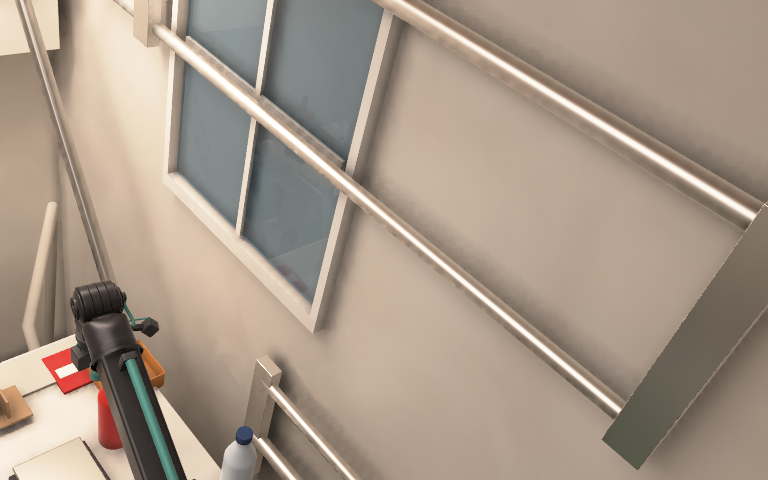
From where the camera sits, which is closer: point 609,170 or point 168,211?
point 609,170

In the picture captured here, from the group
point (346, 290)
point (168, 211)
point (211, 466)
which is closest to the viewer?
point (346, 290)

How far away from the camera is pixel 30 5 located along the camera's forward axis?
161.0cm

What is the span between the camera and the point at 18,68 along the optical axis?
79.17 inches

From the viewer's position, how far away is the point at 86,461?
148.9 cm

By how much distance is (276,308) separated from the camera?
5.224 ft

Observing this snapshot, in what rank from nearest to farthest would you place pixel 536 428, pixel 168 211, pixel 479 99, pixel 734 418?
pixel 734 418
pixel 479 99
pixel 536 428
pixel 168 211

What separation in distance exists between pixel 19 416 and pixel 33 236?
1.005 metres

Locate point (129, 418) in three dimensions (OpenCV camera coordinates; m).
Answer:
(-0.385, 0.270, 1.073)

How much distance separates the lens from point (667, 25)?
80.4cm

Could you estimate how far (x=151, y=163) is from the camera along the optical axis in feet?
5.969

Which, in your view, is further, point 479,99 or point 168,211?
point 168,211

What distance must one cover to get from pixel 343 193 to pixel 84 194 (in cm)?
77.8

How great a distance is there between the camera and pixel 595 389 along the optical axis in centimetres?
95.8

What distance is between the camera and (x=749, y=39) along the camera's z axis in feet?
2.457

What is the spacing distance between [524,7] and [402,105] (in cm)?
27.3

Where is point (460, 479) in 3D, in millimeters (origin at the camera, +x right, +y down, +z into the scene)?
(141, 441, 1307)

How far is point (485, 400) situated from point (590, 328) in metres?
0.272

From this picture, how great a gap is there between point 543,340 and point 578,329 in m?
0.056

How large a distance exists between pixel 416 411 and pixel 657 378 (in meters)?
0.568

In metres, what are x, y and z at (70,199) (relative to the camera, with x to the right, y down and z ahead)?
(-1.019, -0.132, 2.306)

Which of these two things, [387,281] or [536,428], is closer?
[536,428]

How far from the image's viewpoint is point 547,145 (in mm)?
964
